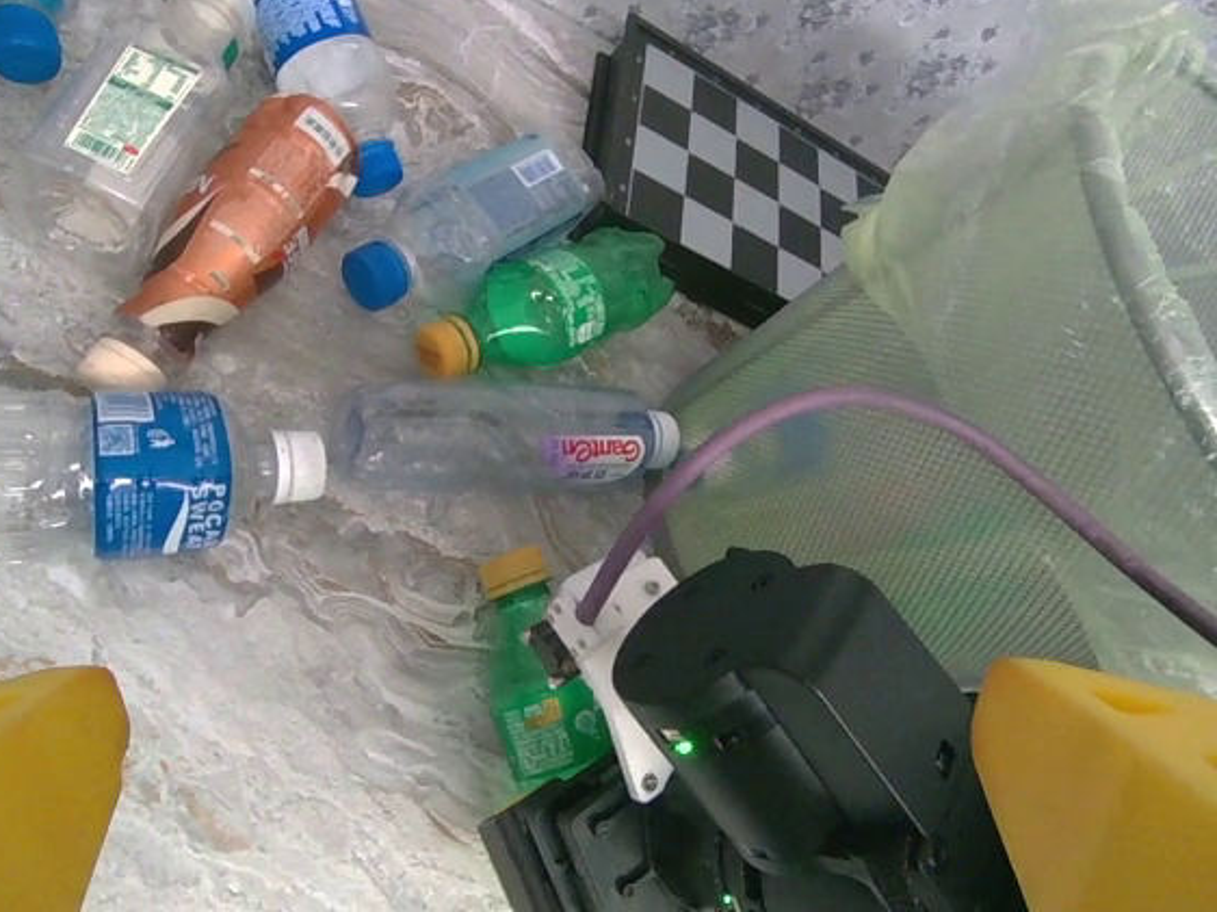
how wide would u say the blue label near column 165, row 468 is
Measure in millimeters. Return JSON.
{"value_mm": 46}
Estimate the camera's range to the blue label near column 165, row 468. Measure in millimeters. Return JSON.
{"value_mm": 307}
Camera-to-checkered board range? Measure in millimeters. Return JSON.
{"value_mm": 572}
